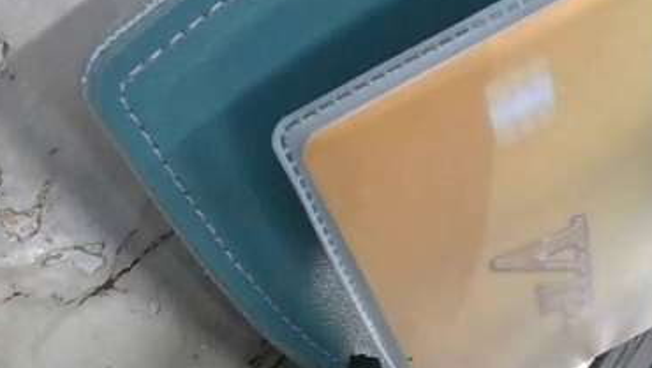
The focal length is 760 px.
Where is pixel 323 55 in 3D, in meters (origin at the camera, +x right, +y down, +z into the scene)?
(0.000, -0.015, 0.096)

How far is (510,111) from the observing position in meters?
0.091

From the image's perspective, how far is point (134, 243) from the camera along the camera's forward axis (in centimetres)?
11.4

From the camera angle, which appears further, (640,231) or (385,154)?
(640,231)

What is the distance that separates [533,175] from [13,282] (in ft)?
0.229

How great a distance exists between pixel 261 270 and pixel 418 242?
23mm

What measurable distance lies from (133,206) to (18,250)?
0.017 m

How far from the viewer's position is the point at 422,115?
0.087 meters

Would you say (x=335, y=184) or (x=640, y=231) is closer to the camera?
(x=335, y=184)

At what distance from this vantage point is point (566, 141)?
9.7cm

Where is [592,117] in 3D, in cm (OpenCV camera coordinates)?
(3.4, -0.8, 9.6)

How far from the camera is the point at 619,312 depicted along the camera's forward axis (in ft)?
0.430

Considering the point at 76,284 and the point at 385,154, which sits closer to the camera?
the point at 385,154

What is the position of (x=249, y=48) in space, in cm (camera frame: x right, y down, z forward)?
(-0.9, -1.5, 9.1)

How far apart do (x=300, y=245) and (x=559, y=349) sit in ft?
0.183

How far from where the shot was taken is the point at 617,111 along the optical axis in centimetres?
9.7

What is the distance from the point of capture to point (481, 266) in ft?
0.351

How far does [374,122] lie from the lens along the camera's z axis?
85 mm

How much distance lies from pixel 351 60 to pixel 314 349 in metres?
0.047

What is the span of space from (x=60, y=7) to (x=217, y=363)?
62mm

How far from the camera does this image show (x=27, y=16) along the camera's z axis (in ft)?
0.319
